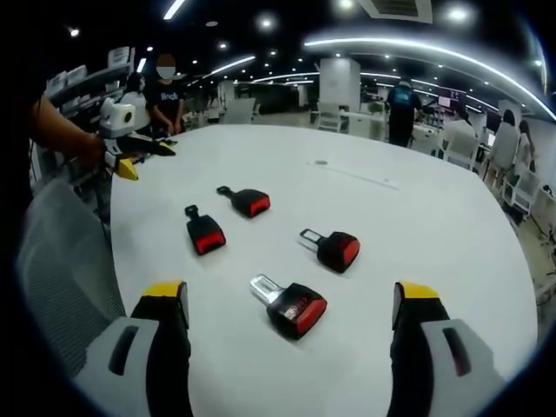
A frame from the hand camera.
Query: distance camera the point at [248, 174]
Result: 53.2 cm
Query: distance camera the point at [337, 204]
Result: 37.1 cm
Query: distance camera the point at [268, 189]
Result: 43.9 cm
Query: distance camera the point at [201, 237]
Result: 25.3 cm
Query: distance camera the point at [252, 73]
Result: 543.3 cm
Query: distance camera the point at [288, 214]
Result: 35.0 cm
